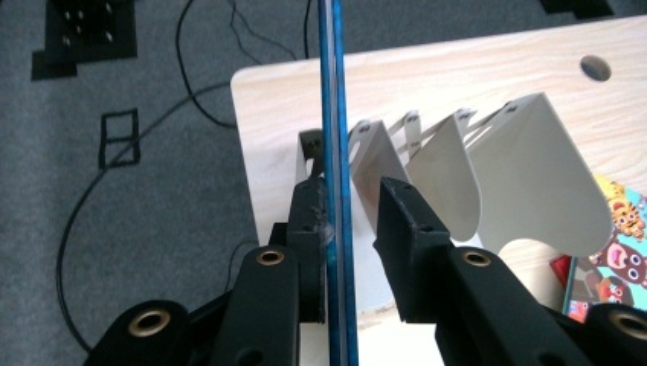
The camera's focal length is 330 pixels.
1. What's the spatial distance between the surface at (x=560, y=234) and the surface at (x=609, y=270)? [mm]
around 156mm
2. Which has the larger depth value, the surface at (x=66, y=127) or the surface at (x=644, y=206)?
the surface at (x=66, y=127)
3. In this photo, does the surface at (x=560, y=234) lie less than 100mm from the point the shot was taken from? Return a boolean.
false
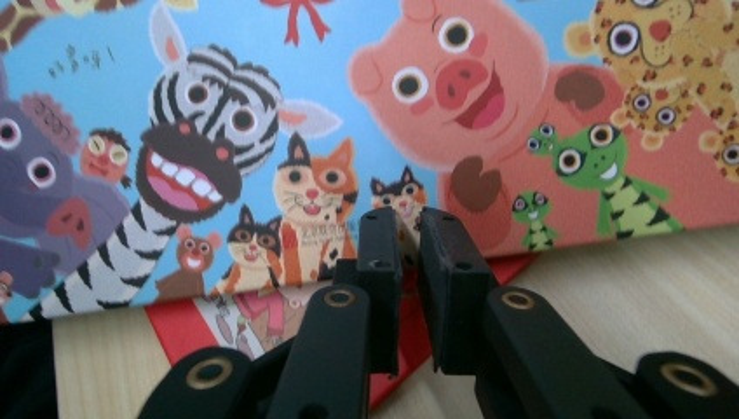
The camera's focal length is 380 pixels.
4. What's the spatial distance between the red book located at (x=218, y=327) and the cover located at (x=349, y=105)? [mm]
around 68mm
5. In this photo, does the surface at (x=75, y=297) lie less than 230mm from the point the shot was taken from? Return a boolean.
true
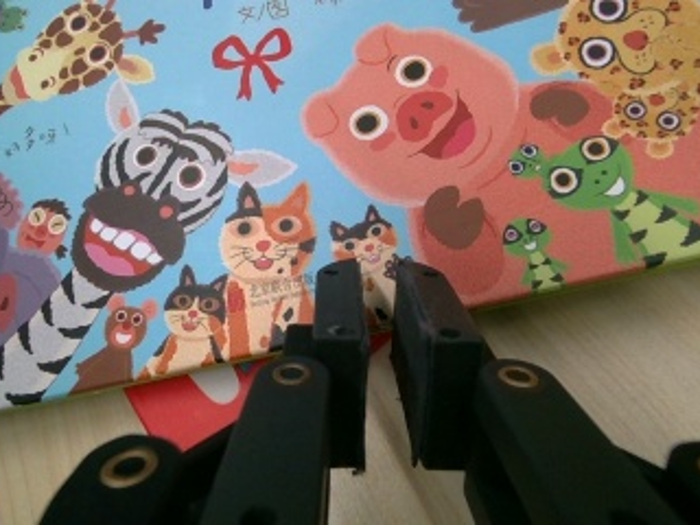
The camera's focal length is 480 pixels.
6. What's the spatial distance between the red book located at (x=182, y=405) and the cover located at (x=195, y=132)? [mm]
around 66mm
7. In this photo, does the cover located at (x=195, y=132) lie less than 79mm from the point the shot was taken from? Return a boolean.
false
